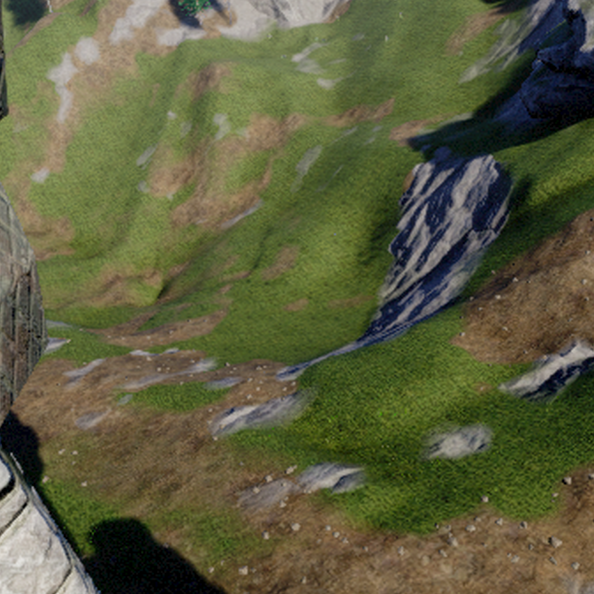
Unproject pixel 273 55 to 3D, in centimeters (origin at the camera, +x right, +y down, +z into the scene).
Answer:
(-283, -2907, 7492)

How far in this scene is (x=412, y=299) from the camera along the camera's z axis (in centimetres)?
3596

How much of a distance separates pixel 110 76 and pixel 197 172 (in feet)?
65.7

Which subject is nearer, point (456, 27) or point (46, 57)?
point (456, 27)

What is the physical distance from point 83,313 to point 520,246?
34921 millimetres

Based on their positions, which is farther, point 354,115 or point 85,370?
point 354,115

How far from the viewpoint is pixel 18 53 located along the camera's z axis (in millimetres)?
71247

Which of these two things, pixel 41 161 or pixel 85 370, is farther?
pixel 41 161

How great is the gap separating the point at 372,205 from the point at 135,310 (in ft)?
71.3

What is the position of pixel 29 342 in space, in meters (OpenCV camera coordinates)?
(-1.62, 0.30, 3.46)

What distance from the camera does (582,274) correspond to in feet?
89.2

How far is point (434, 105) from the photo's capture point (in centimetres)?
5661

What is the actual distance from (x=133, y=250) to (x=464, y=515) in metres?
46.2

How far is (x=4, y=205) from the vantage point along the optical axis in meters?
3.28

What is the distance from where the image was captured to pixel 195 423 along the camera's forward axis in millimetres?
26708

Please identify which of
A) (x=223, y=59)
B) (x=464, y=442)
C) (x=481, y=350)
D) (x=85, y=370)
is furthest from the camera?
(x=223, y=59)

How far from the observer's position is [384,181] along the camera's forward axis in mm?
48840

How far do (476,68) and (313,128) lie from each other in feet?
54.9

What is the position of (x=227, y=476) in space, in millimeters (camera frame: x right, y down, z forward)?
(-2861, 7475, 22537)

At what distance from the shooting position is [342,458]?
22.9m

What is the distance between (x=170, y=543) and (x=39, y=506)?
17396 mm

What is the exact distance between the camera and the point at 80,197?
63285mm

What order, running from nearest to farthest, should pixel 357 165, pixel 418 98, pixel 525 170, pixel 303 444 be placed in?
pixel 303 444
pixel 525 170
pixel 357 165
pixel 418 98
